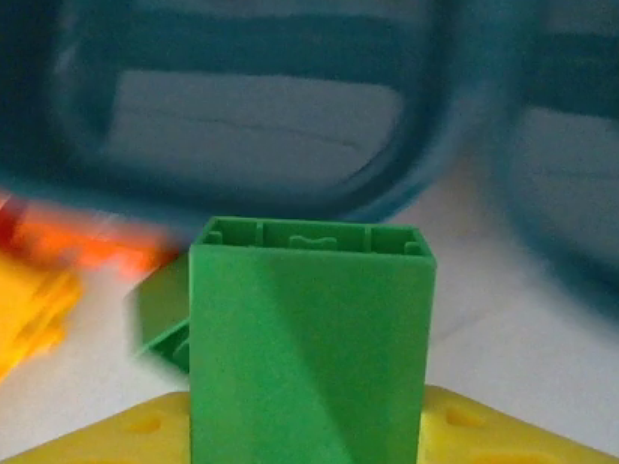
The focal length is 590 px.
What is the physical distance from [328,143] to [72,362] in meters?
0.127

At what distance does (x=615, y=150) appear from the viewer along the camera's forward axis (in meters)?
0.194

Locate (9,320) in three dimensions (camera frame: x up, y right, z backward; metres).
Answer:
(-0.029, -0.099, -0.193)

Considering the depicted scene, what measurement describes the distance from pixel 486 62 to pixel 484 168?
35 millimetres

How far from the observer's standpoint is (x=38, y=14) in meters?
0.206

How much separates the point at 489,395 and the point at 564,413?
2.4 centimetres

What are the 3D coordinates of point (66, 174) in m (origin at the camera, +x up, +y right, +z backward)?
(0.018, -0.075, -0.180)

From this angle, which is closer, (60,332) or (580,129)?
(580,129)

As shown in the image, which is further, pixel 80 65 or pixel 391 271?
pixel 80 65

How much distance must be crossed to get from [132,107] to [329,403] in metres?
0.168

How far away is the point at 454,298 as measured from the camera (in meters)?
0.203

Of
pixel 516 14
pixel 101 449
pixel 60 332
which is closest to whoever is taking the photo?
pixel 101 449

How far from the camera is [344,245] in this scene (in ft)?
0.287

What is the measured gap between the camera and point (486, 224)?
20.1 cm

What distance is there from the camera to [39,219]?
190 mm

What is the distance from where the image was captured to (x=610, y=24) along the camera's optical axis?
193mm

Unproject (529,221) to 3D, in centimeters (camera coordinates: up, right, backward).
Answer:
(0.4, 7.2, -19.5)

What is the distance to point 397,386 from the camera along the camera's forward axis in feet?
0.252

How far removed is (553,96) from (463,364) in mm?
94

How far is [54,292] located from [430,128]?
0.140 metres

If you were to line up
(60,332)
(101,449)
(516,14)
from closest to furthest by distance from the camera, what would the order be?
(101,449) → (516,14) → (60,332)

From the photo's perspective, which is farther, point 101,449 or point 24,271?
point 24,271

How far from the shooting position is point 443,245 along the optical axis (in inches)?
8.00
